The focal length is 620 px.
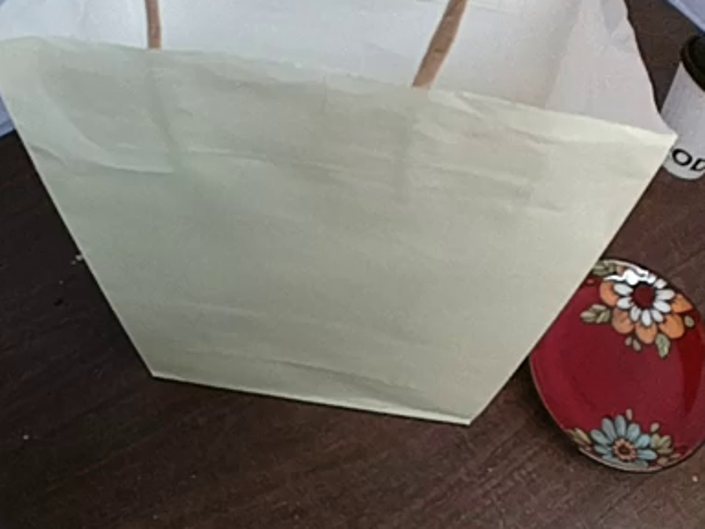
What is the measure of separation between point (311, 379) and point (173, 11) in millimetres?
212

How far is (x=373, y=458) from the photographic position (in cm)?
37.0

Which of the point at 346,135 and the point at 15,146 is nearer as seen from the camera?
the point at 346,135

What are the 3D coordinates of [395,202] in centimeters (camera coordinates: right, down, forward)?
(1.4, -2.0, 20.2)

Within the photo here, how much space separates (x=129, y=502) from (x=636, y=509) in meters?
0.329

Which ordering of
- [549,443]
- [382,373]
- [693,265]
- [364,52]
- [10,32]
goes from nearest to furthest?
[10,32] → [364,52] → [382,373] → [549,443] → [693,265]

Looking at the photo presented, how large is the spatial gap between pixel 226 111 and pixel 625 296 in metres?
0.359

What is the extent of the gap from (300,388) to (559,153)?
0.799 ft

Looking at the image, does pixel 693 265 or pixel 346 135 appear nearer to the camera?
pixel 346 135

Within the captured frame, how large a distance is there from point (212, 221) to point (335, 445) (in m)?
0.201

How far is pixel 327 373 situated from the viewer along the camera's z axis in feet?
1.113

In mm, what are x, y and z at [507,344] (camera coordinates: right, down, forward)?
(72, 36, 278)

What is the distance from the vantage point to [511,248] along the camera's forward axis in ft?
0.697

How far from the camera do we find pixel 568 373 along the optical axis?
0.400 metres

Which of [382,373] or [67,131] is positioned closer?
[67,131]

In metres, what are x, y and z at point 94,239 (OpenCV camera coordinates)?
(-0.109, -0.012, 0.247)

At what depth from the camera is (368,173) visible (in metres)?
0.191

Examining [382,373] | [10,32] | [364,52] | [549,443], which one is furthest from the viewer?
[549,443]

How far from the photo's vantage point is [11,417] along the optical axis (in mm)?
366

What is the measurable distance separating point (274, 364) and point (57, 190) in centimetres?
16.4

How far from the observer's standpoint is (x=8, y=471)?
0.346 meters

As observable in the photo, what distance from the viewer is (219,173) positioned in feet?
0.660

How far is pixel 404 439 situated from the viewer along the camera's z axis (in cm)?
37.8
